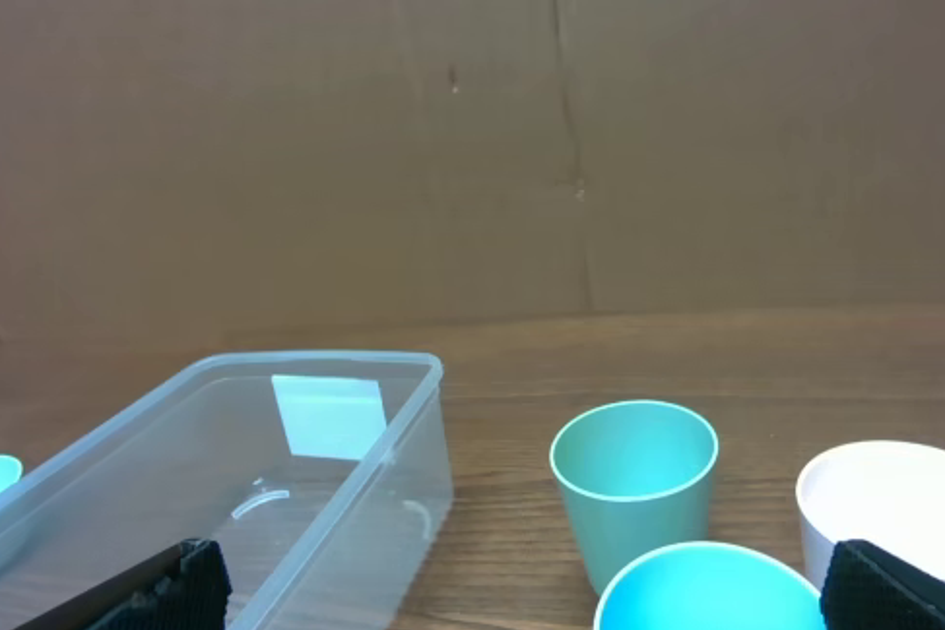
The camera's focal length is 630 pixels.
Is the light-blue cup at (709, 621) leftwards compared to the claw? No.
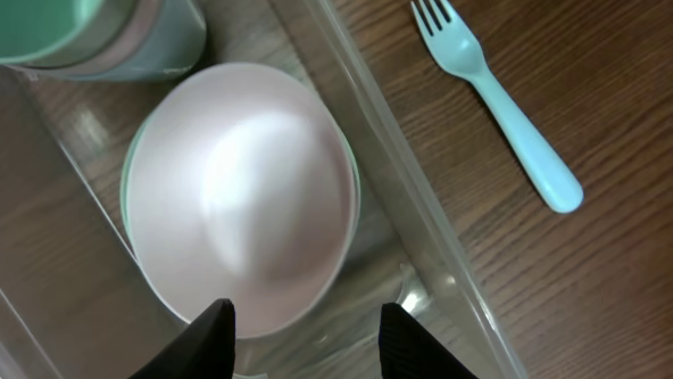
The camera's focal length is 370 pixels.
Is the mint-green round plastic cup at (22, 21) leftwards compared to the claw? Yes.
